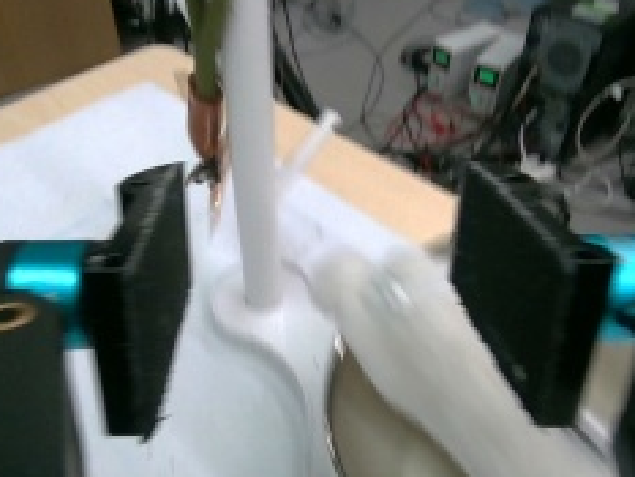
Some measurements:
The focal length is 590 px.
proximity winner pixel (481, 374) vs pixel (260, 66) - Pixel (481, 374)
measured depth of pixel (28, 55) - 6 ft
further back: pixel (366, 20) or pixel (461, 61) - Pixel (366, 20)
